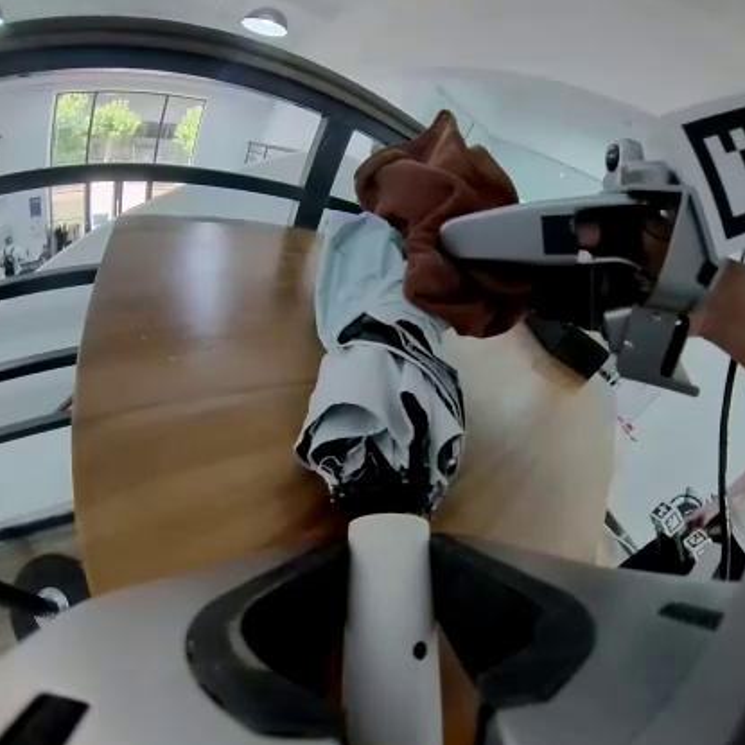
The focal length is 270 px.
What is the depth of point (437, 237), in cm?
14.3
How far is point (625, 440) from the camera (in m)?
1.50
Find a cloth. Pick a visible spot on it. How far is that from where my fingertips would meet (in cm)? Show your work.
Where the fingertips would meet: pixel (404, 525), depth: about 11.0 cm
Cloth: pixel (381, 433), depth: about 10.4 cm
Ahead = object depth - fingertip depth = 10.4 - 11.0 = -0.6 cm
Right of the fingertips: about -1.0 cm
Down from the fingertips: about -4.1 cm
Straight-line distance = sqrt(ahead^2 + right^2 + down^2) = sqrt((-0.6)^2 + (-1.0)^2 + (-4.1)^2) = 4.3 cm
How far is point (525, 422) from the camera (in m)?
0.27
